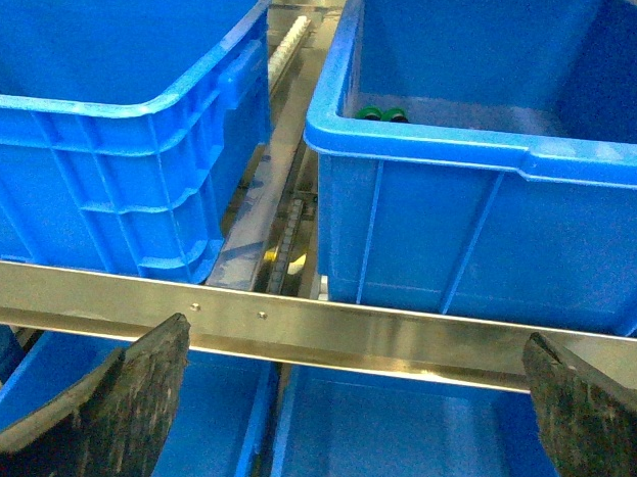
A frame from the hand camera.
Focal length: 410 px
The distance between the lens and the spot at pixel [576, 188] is 22 cm.
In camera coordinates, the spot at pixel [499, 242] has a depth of 26 cm.
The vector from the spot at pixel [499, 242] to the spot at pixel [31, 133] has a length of 30 cm.
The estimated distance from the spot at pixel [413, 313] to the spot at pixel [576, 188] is 13 cm.
